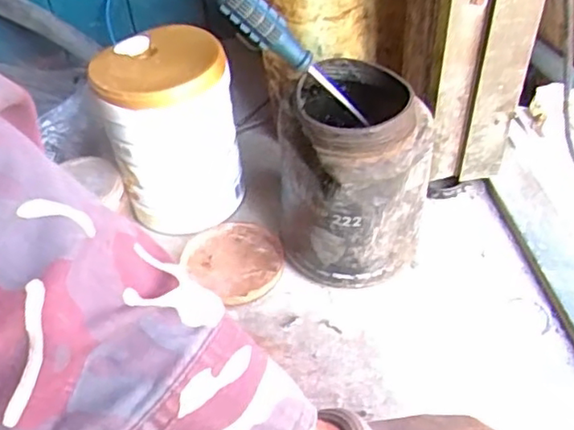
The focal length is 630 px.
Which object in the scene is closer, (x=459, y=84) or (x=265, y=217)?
(x=459, y=84)

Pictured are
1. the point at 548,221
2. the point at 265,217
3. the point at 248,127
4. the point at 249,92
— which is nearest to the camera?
the point at 548,221

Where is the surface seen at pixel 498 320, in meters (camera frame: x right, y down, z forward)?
(0.187, 0.094, 0.560)

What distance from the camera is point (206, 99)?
22.78 inches

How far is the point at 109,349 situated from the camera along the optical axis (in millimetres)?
236

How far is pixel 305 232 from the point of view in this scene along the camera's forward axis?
1.869 ft

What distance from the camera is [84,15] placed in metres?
0.843

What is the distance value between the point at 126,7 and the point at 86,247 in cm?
72.3

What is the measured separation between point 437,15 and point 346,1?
109 mm

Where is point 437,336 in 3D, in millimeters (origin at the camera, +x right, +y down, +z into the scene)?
(133, 107, 558)

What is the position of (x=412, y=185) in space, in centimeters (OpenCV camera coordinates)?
(10.9, -2.5, 54.6)

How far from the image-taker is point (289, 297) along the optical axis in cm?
59.3

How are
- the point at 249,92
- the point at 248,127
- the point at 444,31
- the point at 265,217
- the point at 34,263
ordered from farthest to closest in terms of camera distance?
the point at 249,92 → the point at 248,127 → the point at 265,217 → the point at 444,31 → the point at 34,263

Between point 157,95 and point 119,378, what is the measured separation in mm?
351

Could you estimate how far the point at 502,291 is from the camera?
0.577 metres

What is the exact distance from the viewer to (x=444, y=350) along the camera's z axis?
1.800 ft

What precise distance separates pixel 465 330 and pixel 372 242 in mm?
115

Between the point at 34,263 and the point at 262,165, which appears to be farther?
the point at 262,165

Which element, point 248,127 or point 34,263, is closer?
point 34,263

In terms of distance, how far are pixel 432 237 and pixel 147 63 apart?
1.055ft

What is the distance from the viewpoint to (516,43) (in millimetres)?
530

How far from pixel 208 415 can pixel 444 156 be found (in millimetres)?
458

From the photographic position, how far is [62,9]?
2.746ft
